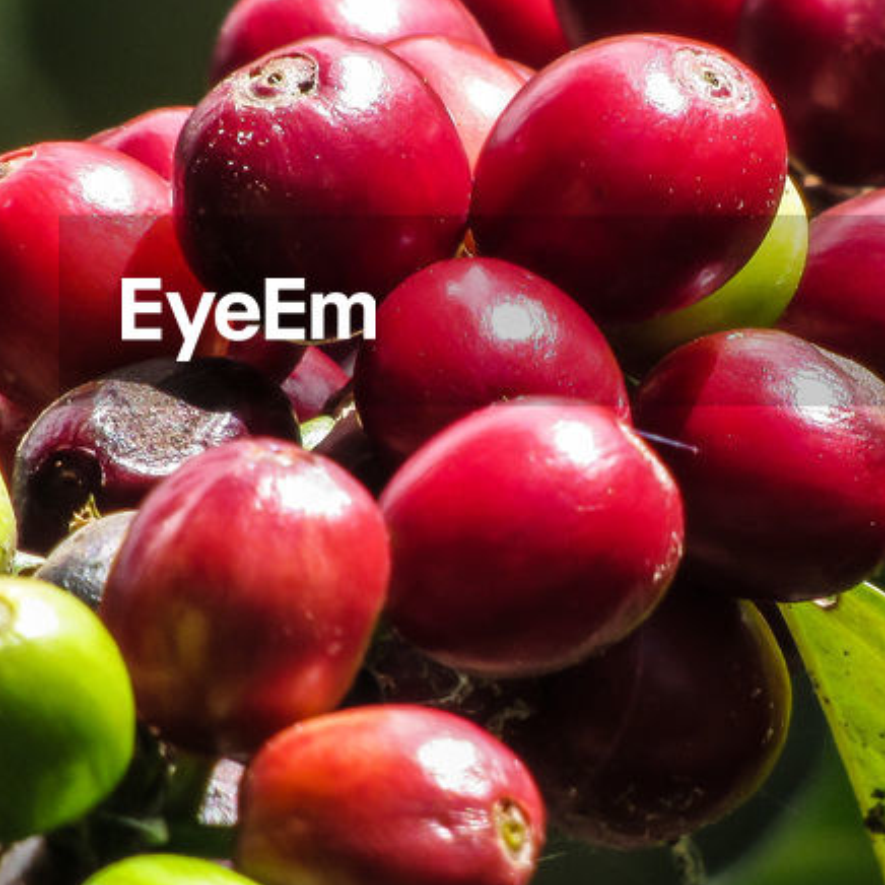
Prompt: Need depth of the red coffee cherry near <246, 593> from the camera. Roughly is fine.
Response: 161 mm

Prompt: Give me the width of the red coffee cherry near <246, 593>, please. Roughly is fine.
Response: 14 mm

Prompt: How wide is the shiny red berry near <634, 175> from the gripper's point of view? Roughly is fine.
Response: 13 mm

